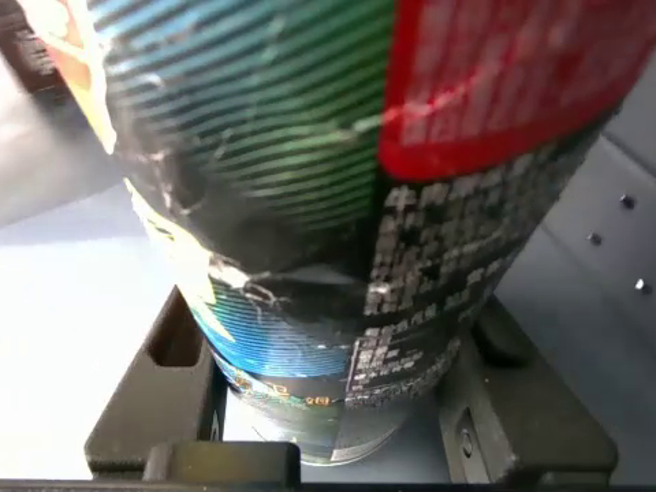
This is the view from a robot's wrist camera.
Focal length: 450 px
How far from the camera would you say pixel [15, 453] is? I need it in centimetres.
~17.7 centimetres
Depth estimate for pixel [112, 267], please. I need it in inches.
~8.7 inches
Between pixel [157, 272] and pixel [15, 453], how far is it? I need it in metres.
~0.097 metres
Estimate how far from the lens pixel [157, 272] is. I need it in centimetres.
~22.0 centimetres
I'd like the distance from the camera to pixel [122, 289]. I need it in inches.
~8.5 inches
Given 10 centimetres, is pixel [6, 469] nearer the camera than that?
no
